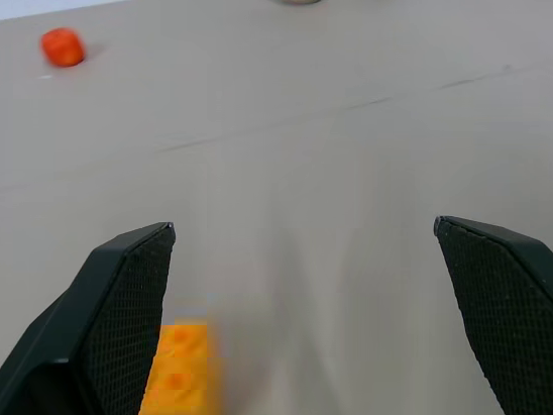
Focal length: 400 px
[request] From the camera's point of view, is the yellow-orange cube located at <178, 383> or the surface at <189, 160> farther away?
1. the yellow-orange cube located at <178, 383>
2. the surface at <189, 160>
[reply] 2
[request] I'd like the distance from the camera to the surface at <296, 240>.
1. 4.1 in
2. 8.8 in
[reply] 2
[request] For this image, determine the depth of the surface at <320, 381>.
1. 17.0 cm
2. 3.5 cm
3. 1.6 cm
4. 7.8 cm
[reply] 1
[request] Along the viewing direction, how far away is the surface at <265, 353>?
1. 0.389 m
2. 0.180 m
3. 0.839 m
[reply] 2
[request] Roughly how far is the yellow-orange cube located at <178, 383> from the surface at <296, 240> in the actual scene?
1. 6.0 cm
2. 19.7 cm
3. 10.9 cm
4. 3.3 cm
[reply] 3
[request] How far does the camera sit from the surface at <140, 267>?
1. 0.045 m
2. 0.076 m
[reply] 2
